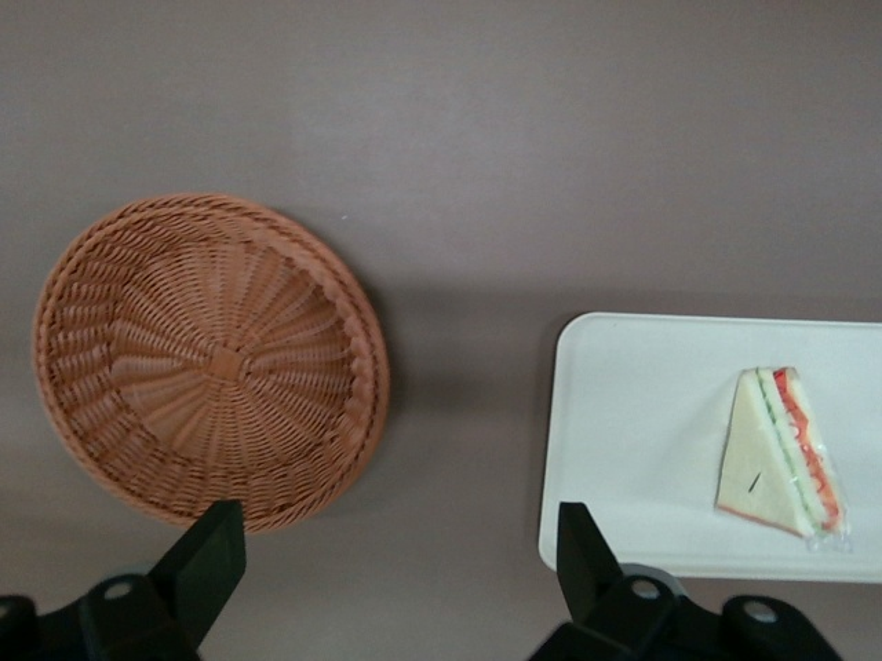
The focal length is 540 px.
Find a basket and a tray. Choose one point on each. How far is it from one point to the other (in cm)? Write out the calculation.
Basket: at (207, 358), depth ~ 47.7 cm
Tray: at (619, 439), depth ~ 50.5 cm
Difference in the image plane ~ 38.6 cm
Depth difference = 50.5 - 47.7 = 2.8 cm
Distance = sqrt(difference in the image plane**2 + depth difference**2) = sqrt(38.6**2 + 2.8**2) = 38.7 cm
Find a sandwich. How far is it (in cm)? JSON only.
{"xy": [783, 453], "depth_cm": 44.5}
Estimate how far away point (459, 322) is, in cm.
47.9
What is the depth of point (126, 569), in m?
0.54
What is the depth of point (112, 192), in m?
0.45
